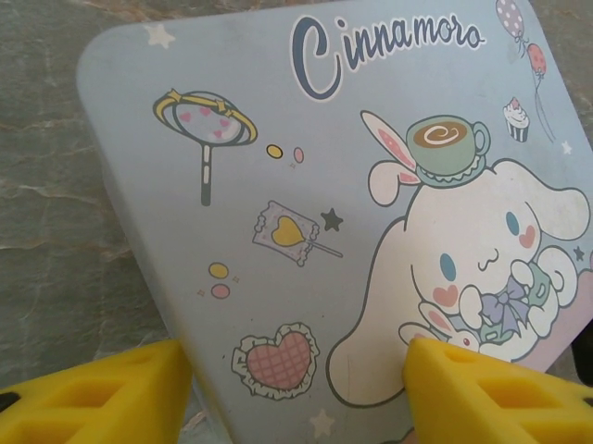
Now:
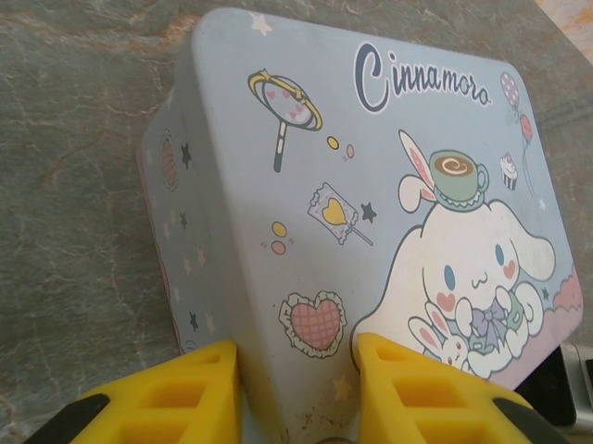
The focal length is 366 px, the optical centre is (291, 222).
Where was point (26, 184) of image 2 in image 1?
hidden
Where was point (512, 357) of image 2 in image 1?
moved
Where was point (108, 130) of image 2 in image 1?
hidden
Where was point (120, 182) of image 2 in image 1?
hidden
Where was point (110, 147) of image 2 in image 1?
hidden
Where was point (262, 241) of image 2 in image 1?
moved
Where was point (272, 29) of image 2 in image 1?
moved
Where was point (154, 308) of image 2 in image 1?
hidden
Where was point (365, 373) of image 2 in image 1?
on the gripper
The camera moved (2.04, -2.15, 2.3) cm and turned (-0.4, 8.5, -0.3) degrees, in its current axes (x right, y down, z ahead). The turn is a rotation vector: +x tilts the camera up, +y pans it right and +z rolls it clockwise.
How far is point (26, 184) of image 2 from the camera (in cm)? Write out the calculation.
Match in image 1: hidden, so can't triangulate
Estimated depth ≈ 12.0 cm
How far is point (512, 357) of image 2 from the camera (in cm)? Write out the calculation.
Match in image 1: it moved, so can't triangulate
Estimated depth ≈ 12.7 cm
